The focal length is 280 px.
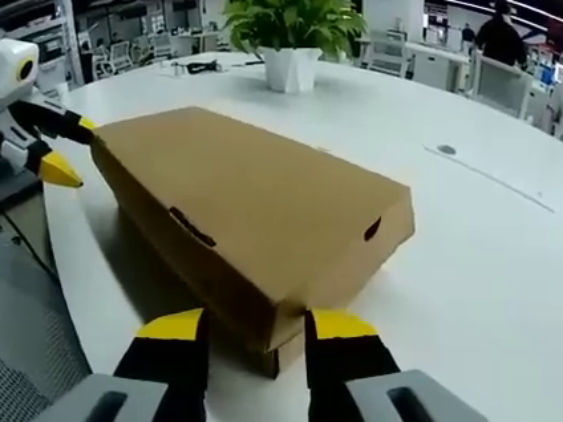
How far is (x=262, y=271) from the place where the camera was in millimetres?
118

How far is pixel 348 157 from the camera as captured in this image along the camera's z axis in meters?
0.433

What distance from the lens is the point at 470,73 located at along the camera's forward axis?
2.163 m

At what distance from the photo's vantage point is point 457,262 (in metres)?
0.260

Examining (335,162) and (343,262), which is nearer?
(343,262)

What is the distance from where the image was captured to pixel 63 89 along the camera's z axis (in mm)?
931

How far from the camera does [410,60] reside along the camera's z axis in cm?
266.4

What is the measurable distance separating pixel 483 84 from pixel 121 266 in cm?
219.6

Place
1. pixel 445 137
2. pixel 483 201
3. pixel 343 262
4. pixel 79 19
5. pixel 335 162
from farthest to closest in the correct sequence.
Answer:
pixel 79 19 → pixel 445 137 → pixel 483 201 → pixel 335 162 → pixel 343 262

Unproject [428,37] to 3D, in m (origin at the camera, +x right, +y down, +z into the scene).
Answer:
(3.013, -3.309, 4.207)

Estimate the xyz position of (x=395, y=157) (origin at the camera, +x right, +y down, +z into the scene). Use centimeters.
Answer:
(19.1, -8.6, 43.7)

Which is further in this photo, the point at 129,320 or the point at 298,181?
the point at 129,320

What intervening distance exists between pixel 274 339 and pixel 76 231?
1.037 ft

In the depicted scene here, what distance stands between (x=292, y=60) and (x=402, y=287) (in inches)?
24.14

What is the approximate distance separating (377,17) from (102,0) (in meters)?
6.351

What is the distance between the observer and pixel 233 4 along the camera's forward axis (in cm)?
58.2

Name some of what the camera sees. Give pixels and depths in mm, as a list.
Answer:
- carton (254, 207): 155 mm

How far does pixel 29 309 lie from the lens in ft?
0.600
